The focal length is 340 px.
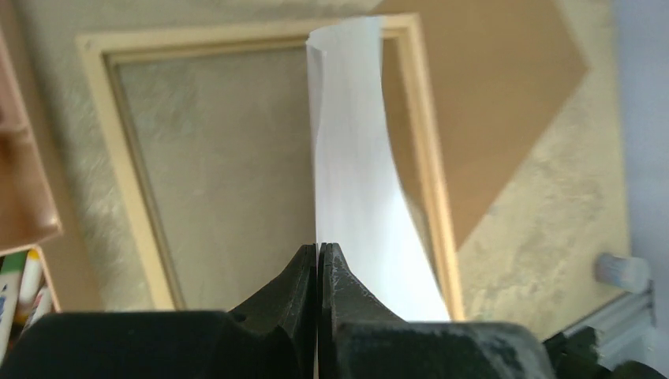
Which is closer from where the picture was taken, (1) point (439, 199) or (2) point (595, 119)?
(1) point (439, 199)

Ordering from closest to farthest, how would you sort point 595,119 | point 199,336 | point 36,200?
1. point 199,336
2. point 36,200
3. point 595,119

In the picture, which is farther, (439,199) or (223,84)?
(439,199)

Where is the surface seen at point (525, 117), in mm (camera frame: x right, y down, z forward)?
(281, -114, 508)

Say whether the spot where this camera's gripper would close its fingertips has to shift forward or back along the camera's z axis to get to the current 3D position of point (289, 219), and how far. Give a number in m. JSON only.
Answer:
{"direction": "forward", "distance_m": 0.218}

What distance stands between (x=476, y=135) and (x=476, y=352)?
481mm

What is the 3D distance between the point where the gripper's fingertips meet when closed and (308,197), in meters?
0.227

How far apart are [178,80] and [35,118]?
4.40 inches

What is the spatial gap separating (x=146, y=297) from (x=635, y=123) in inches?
32.46

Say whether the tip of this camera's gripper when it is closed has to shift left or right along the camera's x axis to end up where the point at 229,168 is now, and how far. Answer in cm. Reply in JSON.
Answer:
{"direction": "left", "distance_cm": 10.2}

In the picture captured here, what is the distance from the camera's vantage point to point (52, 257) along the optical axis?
222mm

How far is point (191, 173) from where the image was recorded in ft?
1.061

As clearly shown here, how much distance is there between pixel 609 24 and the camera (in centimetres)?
58.8

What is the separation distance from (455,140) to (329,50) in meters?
0.205

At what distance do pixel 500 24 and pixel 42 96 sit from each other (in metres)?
0.538

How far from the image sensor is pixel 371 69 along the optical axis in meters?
0.390

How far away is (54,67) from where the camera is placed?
277 millimetres

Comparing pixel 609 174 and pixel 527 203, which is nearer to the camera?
pixel 527 203

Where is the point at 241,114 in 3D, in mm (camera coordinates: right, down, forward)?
(-98, -79, 339)

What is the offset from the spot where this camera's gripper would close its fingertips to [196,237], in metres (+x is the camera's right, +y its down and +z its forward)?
(-0.131, 0.018, 0.180)

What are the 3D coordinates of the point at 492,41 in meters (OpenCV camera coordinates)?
(0.215, -0.213, 0.473)

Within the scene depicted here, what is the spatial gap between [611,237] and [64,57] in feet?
2.730

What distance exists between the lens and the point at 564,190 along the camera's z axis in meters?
0.557

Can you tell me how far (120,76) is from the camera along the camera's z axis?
29.5cm

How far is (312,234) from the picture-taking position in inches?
14.86

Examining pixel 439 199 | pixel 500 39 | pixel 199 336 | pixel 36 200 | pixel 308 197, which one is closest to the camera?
pixel 199 336

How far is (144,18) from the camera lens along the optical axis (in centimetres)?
30.2
